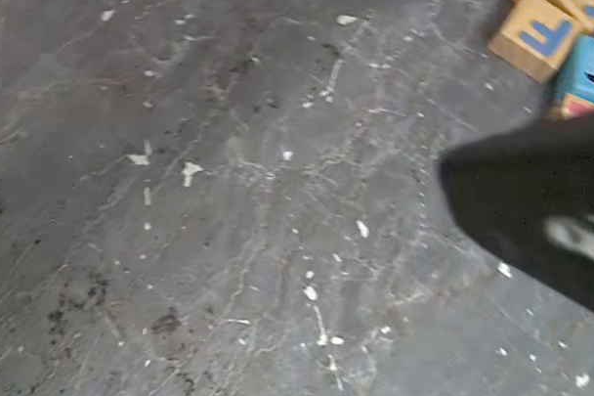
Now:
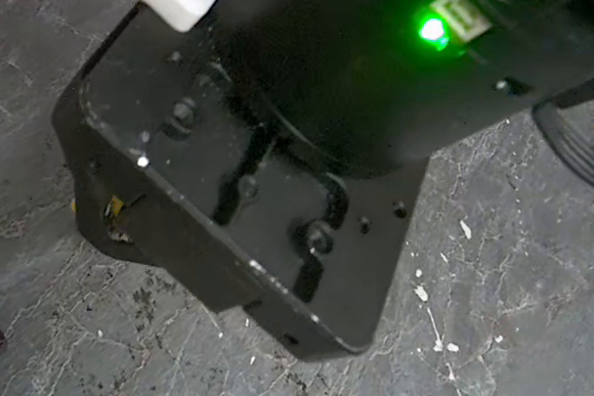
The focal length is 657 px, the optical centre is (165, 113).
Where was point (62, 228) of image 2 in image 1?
out of view
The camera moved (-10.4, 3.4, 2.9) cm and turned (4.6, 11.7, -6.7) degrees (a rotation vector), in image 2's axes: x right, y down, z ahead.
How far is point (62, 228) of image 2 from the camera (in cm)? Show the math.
In image 1: out of view, so can't triangulate
Estimated depth ≈ 23.1 cm
